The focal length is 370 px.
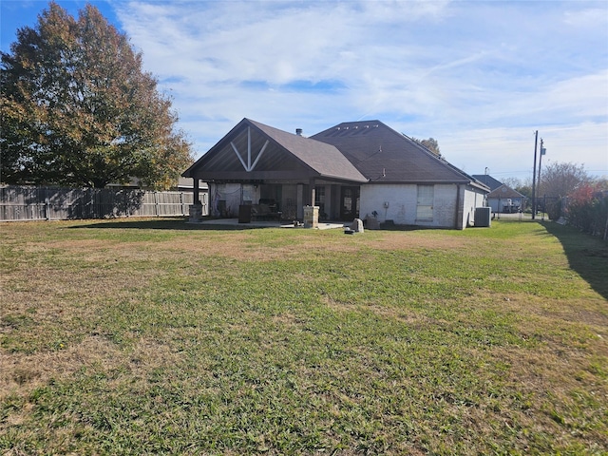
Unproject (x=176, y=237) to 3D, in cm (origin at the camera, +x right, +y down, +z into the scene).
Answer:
(-437, 31, 1260)

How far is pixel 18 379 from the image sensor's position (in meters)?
3.02

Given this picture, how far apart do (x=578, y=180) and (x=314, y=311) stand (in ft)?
172

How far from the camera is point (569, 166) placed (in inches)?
1850

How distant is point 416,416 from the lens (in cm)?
261

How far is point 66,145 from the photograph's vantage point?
808 inches

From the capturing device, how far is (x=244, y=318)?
445 cm

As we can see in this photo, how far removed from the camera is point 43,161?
21.1 m

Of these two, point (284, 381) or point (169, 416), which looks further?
point (284, 381)

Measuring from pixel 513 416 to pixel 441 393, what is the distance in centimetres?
50

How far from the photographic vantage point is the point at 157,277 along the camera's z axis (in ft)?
21.3

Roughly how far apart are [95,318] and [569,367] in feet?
16.5

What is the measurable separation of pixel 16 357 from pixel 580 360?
528 centimetres

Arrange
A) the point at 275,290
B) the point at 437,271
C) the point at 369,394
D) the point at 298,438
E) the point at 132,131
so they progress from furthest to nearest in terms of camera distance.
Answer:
the point at 132,131 → the point at 437,271 → the point at 275,290 → the point at 369,394 → the point at 298,438

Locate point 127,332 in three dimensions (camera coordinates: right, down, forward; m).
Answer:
(-1.90, 1.13, 3.97)

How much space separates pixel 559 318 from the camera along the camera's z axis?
15.2ft

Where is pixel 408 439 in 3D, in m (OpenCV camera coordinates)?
(0.68, 1.37, 2.39)

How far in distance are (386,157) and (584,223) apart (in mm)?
10157

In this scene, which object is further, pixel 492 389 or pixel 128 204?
pixel 128 204

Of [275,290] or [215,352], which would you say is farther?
[275,290]

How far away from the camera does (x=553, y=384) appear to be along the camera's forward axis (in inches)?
121

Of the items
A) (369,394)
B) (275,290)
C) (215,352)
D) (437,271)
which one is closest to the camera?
(369,394)

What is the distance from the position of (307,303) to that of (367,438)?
8.98ft
